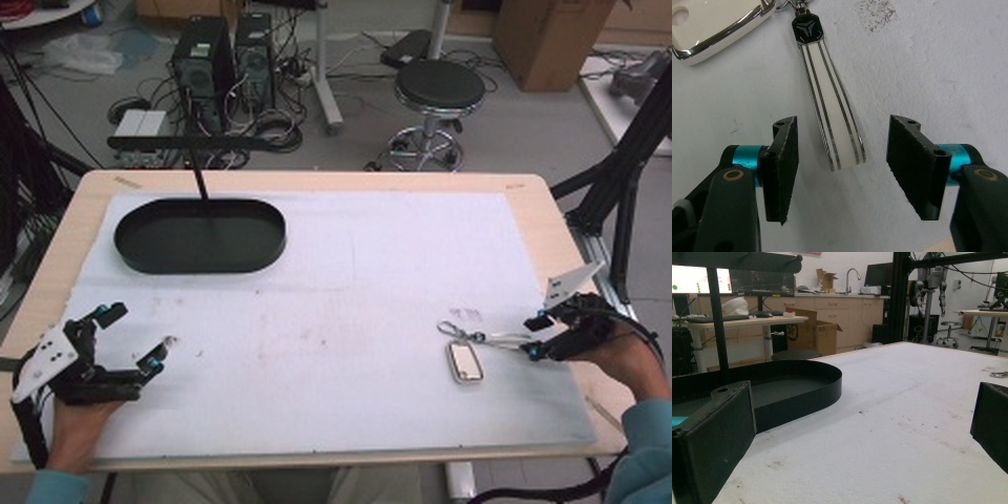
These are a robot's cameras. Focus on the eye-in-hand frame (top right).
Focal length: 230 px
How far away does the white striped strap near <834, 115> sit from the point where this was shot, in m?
Maybe 0.12 m.
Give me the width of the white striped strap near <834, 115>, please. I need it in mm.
Roughly 17 mm.
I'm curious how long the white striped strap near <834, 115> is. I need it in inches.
Roughly 3 in at its longest.
